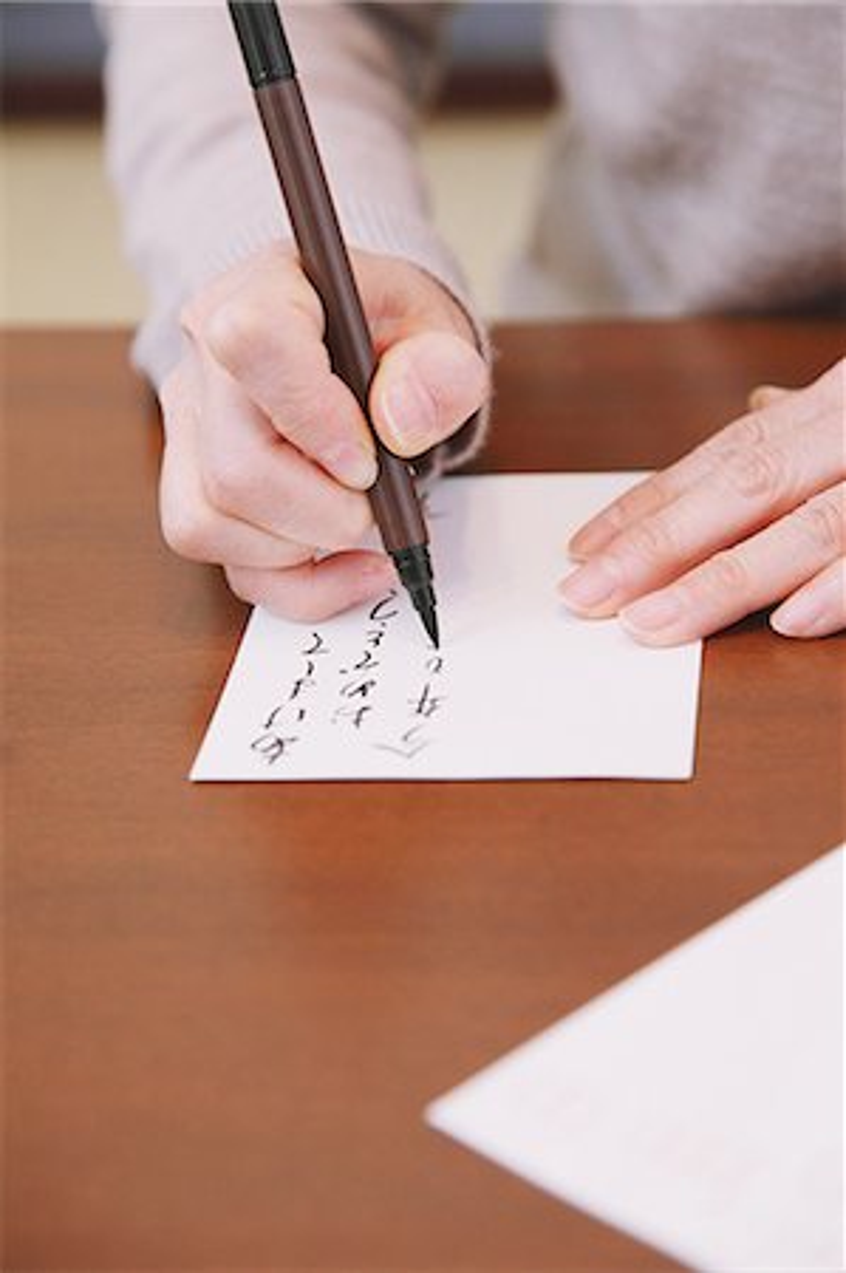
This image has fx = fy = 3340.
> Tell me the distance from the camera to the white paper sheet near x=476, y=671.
~27.7 inches.
